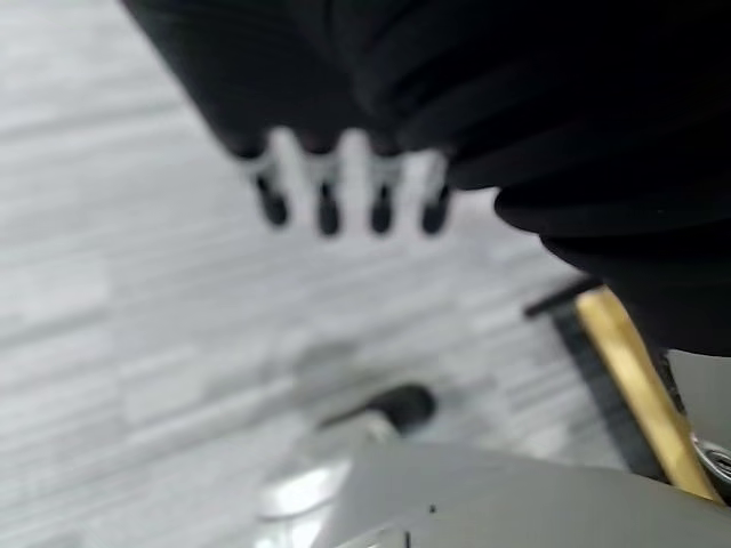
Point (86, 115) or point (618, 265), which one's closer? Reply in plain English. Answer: Closer: point (618, 265)
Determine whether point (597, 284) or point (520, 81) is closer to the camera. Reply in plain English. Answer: I'd say point (520, 81).
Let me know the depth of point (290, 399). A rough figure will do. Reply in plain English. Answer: Close to 50 centimetres.
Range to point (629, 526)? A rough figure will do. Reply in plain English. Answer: Roughly 12 centimetres.
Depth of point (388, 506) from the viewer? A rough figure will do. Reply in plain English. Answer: Depth: 18 centimetres.
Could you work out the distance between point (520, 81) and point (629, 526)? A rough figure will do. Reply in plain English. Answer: That's roughly 14 centimetres.
